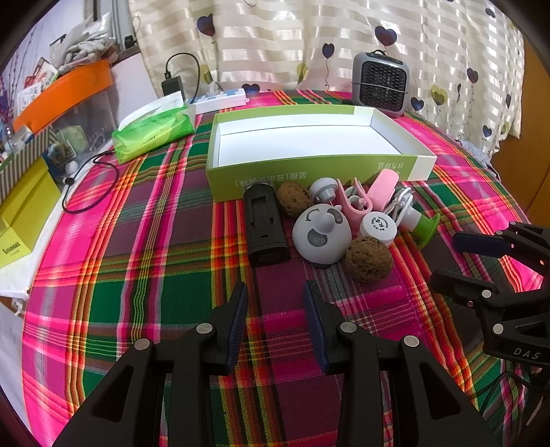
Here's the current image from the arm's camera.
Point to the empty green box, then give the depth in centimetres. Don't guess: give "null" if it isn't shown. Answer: [309, 172], 17.1cm
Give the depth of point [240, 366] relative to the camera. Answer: 10.0cm
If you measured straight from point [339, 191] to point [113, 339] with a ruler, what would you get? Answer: 20.9cm
